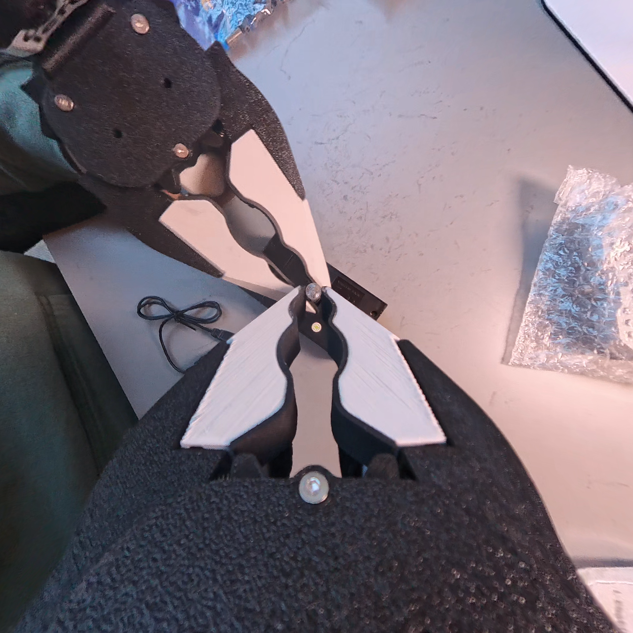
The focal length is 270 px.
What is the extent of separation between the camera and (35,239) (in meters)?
0.250

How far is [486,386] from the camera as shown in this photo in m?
0.214

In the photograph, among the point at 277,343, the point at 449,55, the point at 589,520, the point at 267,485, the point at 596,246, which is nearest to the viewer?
the point at 267,485

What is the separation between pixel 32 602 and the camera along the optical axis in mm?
141

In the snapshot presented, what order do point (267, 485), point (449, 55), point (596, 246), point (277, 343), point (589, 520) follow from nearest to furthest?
point (267, 485)
point (277, 343)
point (596, 246)
point (589, 520)
point (449, 55)

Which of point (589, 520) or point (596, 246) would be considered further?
point (589, 520)

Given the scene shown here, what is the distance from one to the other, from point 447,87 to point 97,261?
1.145 ft

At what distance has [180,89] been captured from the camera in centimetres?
11.5

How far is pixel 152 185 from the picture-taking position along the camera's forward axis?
131 millimetres

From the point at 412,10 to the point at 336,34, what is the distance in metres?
0.069

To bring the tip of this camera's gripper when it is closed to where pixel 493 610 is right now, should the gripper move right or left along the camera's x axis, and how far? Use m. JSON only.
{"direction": "right", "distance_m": 0.025}

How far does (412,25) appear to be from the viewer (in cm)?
23.5

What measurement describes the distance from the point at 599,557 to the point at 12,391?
0.429 metres

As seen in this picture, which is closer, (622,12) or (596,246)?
(596,246)

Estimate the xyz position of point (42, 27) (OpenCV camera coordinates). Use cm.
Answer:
(-8.9, -9.4, 8.6)

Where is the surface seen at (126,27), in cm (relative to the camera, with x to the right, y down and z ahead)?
(-7.5, -11.4, 10.5)

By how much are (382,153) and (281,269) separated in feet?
0.451

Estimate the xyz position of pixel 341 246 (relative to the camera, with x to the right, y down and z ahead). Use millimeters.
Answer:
(22, -61, 230)

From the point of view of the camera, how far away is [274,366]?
3.35 inches

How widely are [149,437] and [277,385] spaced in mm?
33

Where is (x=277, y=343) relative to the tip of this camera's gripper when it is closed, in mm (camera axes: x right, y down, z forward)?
(-14, 24, -58)

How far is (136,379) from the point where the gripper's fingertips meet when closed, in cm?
19.4

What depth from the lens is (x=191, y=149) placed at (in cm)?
12.5

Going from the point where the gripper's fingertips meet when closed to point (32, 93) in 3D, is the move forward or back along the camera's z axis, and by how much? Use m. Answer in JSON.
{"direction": "back", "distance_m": 0.045}

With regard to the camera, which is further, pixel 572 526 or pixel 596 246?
pixel 572 526

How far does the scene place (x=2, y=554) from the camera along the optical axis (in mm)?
136

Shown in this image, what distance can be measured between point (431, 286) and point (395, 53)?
0.209 m
